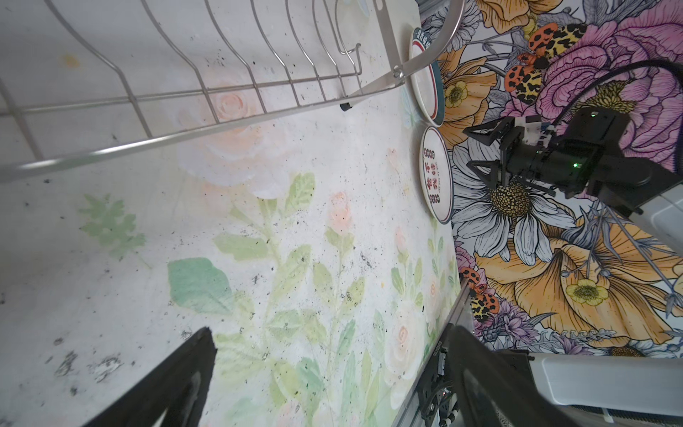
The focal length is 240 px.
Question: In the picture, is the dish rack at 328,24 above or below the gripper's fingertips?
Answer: above

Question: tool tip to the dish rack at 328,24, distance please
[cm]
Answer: 33.8 cm

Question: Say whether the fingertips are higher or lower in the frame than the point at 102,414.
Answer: higher

